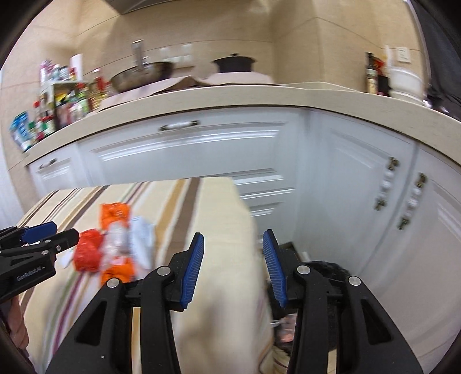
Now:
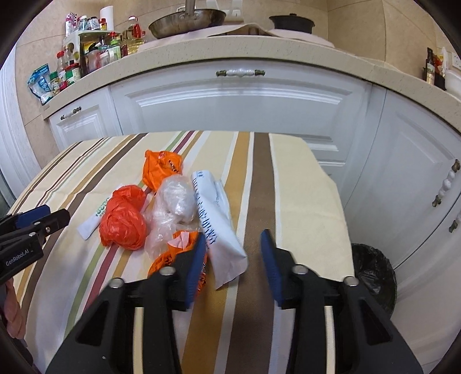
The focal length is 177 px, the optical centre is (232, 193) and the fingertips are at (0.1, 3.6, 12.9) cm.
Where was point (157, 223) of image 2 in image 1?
[106, 252]
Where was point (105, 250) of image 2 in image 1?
[77, 274]
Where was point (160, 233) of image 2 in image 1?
[107, 258]
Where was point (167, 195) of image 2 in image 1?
[111, 234]
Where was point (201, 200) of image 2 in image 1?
[132, 237]
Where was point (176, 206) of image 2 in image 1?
[116, 241]
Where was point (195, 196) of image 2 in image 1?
[129, 234]
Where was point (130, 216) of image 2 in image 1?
[89, 248]
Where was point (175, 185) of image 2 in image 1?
[115, 228]
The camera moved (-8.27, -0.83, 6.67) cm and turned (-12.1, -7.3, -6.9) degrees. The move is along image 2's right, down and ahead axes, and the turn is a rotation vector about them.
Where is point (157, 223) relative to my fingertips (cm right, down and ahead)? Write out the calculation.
In image 1: (106, 252)
Lens distortion: too large to triangulate
Depth by eye ≈ 14.8 cm
Right of the camera ≈ -6.8 cm
Down from the camera ≈ 2.7 cm
Offset = (right, down, depth) − fingertips = (-6.8, 2.7, 14.8) − (0.1, 3.6, 12.9) = (-6.9, -0.9, 1.9) cm
Would closing now pinch that exact spot? no
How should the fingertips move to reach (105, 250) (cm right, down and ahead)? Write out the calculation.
In image 1: (77, 274)
Lens distortion: too large to triangulate
Depth by eye ≈ 14.9 cm
Right of the camera ≈ -13.9 cm
Down from the camera ≈ 6.2 cm
Offset = (right, down, depth) − fingertips = (-13.9, 6.2, 14.9) − (0.1, 3.6, 12.9) = (-14.0, 2.6, 2.0) cm
Would closing now pinch that exact spot? no
